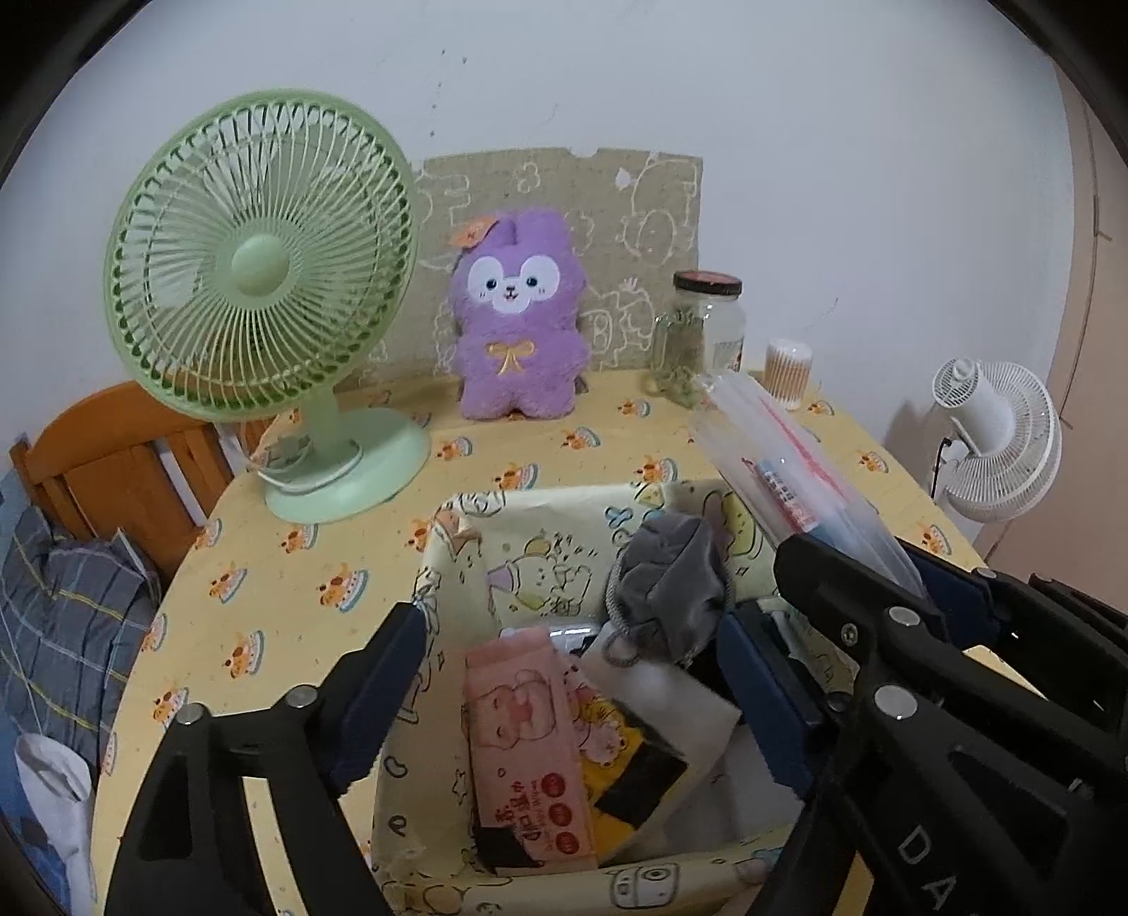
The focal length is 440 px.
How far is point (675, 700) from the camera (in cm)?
15.3
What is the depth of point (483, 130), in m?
0.338
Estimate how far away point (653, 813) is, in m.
0.108
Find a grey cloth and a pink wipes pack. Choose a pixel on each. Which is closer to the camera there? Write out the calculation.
Grey cloth: at (670, 578), depth ~ 15.2 cm
Pink wipes pack: at (526, 740), depth ~ 13.0 cm
Compare the depths: 13.0 < 15.2
Answer: pink wipes pack
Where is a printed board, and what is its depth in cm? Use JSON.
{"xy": [635, 212], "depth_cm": 41.6}
